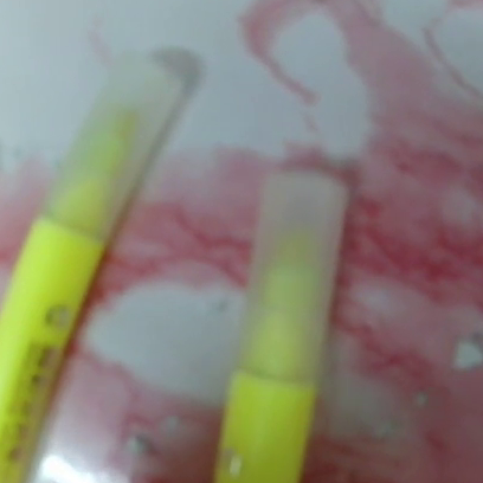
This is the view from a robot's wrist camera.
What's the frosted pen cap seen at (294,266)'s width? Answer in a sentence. The physical width of the frosted pen cap seen at (294,266) comes out to 16 millimeters.
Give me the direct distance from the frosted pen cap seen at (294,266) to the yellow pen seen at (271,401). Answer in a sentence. The estimated distance from the yellow pen seen at (271,401) to the frosted pen cap seen at (294,266) is 24 millimeters.
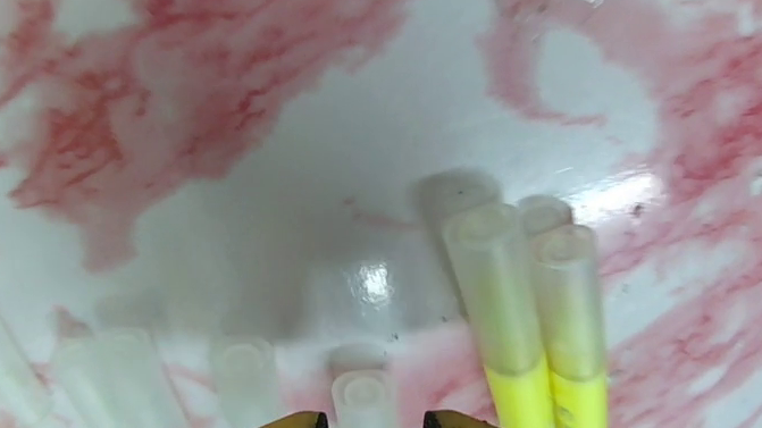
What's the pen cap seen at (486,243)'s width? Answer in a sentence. The physical width of the pen cap seen at (486,243) comes out to 14 millimeters.
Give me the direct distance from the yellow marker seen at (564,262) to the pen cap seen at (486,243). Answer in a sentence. The estimated distance from the pen cap seen at (486,243) to the yellow marker seen at (564,262) is 17 millimeters.
